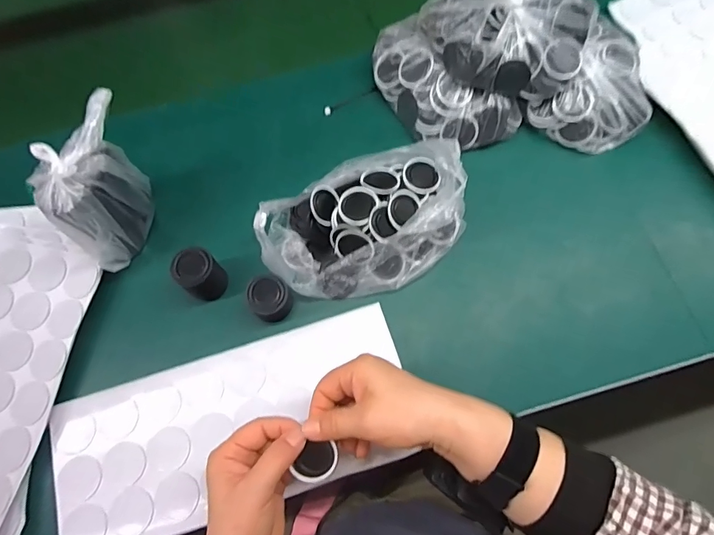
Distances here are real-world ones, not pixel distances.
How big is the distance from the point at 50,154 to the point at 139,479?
0.290 meters

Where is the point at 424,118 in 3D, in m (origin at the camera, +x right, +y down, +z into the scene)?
(0.073, -0.159, 0.466)

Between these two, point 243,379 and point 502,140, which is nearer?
point 243,379

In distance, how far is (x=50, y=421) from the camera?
1.253ft

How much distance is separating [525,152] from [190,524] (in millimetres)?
499

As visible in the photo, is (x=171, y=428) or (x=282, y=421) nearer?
(x=282, y=421)

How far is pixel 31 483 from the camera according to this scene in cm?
36.5

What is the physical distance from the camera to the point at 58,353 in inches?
15.71

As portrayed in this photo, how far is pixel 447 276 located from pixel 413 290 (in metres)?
0.038

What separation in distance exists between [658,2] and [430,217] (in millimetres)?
436

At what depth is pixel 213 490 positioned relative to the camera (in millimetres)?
304

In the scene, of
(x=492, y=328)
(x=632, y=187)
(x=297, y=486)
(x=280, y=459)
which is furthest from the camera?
(x=632, y=187)

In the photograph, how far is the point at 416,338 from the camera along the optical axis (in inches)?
16.37

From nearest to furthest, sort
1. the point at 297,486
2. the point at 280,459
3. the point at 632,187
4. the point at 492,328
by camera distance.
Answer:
1. the point at 280,459
2. the point at 297,486
3. the point at 492,328
4. the point at 632,187

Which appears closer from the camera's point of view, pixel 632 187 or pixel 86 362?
pixel 86 362

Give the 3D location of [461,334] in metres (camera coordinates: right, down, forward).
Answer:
(0.101, 0.066, 0.415)

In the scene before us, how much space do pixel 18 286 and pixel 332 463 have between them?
37.2 centimetres

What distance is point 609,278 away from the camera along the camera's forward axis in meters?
0.433

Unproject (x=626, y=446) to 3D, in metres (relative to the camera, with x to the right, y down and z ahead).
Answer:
(0.687, 0.458, 1.103)

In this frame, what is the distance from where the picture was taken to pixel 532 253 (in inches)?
17.60

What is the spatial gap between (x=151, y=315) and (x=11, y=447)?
0.165m

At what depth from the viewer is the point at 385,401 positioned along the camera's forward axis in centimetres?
29.9

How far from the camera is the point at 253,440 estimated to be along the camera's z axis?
0.326m
